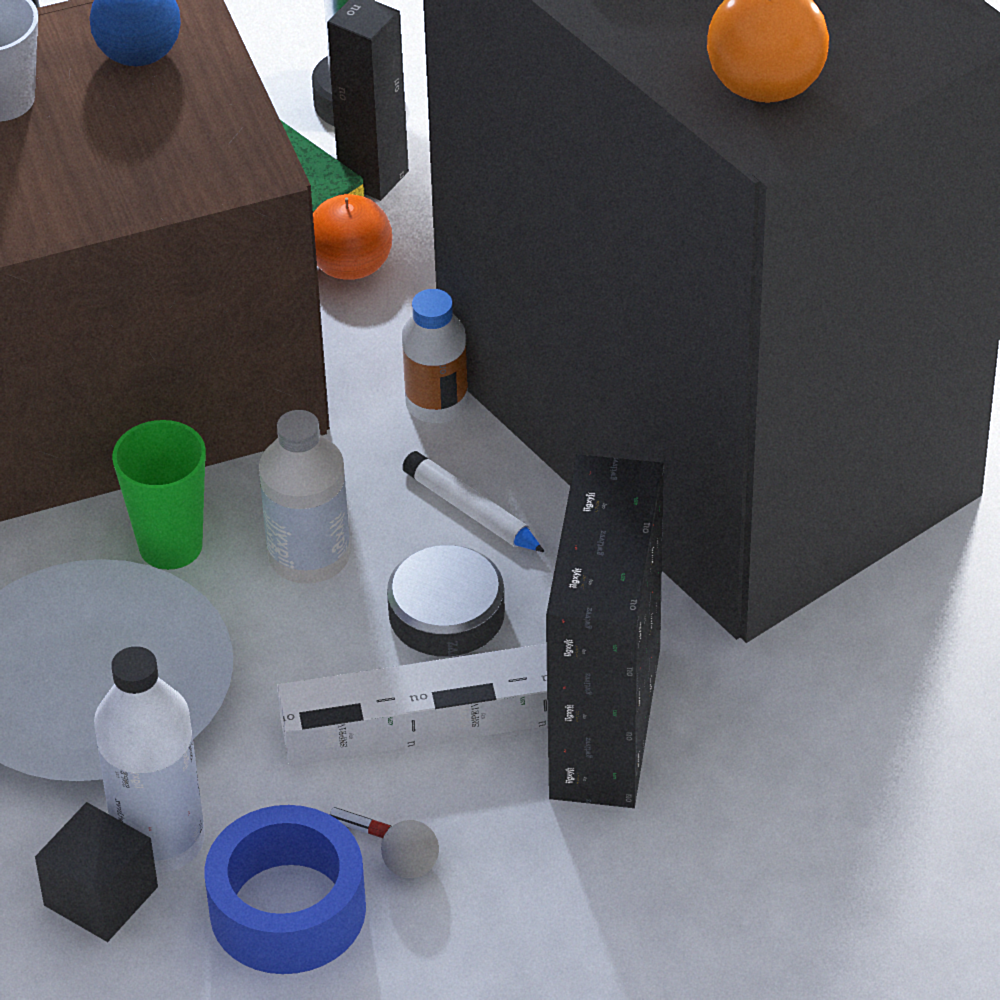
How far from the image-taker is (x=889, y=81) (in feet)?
8.066

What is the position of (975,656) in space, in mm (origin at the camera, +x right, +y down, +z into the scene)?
(344, 113, 2716)

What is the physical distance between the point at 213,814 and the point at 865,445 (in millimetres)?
529

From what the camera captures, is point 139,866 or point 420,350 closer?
point 139,866

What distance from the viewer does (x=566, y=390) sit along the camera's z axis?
276.2 cm

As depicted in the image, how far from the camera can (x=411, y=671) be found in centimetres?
266.5

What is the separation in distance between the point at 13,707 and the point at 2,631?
0.065 metres

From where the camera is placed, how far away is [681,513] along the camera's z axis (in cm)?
270.5

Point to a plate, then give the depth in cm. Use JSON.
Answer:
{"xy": [77, 650], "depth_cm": 273.1}

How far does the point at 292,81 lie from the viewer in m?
3.150

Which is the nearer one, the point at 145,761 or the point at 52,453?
the point at 145,761

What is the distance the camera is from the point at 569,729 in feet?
8.444

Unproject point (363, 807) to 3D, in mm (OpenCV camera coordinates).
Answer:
(-96, 216, 2635)

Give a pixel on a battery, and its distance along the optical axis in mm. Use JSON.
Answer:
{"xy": [360, 822], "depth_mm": 2614}

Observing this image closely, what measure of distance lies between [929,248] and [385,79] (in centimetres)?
58.2

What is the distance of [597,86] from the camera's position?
8.214 ft

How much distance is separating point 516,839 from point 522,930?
78 mm

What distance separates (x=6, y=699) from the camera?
8.859 feet
